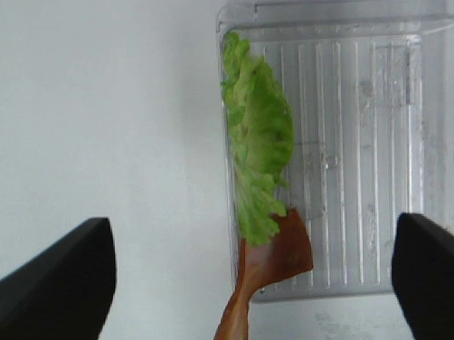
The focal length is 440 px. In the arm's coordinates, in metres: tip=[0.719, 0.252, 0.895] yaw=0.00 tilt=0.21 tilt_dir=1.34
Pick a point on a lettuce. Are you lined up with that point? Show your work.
Lettuce: at (260, 121)
Spot straight below the gripper: (240, 170)
Offset right in the image ≈ 0.014 m
Offset up in the image ≈ 0.012 m
Image right, in the arm's axes = (cos(yaw), sin(yaw)) = (cos(0.00), sin(0.00)) = (1.000, 0.000)
Image up, in the arm's axes = (-sin(yaw), cos(yaw)) = (0.000, 1.000)
Move = offset right · image right + offset up · image up = 0.014 · (1.000, 0.000) + 0.012 · (0.000, 1.000) = (0.014, 0.012) m
New position = tip + move = (0.719, 0.252) + (0.014, 0.012) = (0.733, 0.264) m
Distance to move = √(0.014² + 0.012²) = 0.018 m
Lined up (within 0.02 m)? 0.018 < 0.02, so yes
